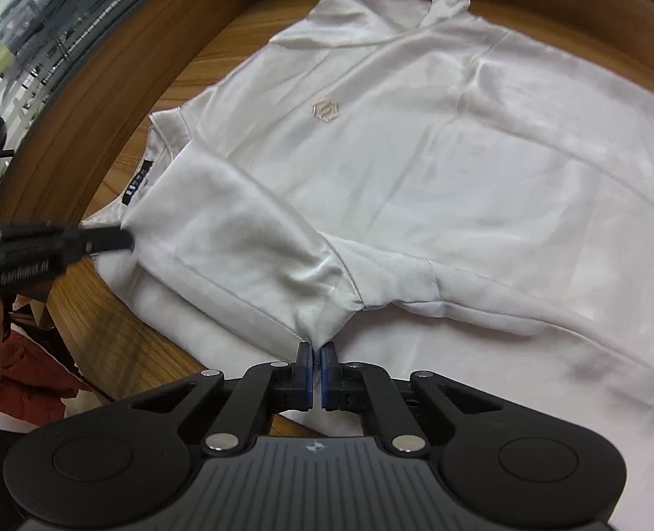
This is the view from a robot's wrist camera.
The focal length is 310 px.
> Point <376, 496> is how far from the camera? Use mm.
Estimated at 43 mm.
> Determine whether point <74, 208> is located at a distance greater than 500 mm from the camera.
nope
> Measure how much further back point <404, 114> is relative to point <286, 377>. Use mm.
Just about 129 mm.
